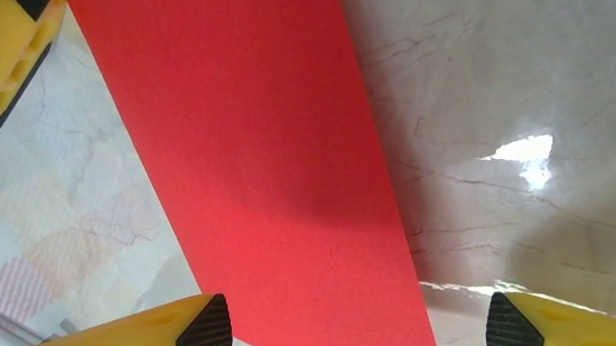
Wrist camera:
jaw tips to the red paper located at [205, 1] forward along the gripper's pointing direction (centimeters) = 3.8
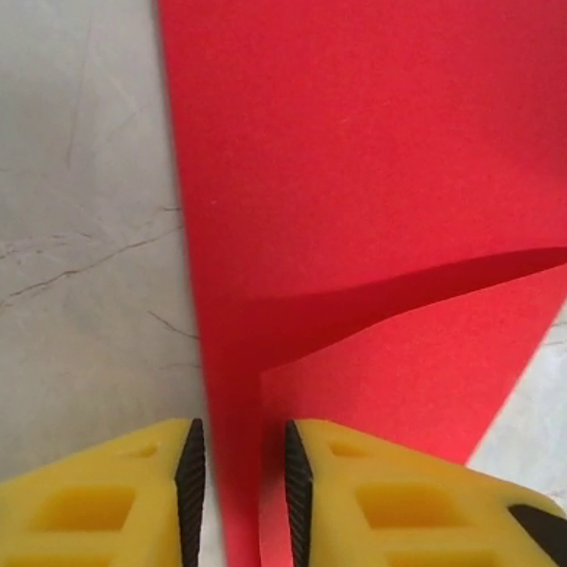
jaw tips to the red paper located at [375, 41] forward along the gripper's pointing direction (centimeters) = 4.0
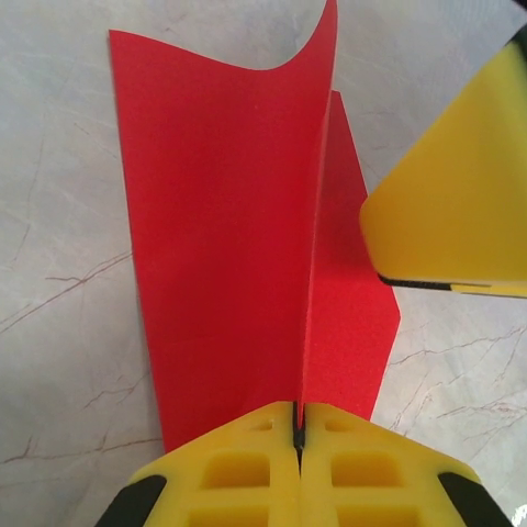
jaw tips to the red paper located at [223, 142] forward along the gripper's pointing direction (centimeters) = 7.6
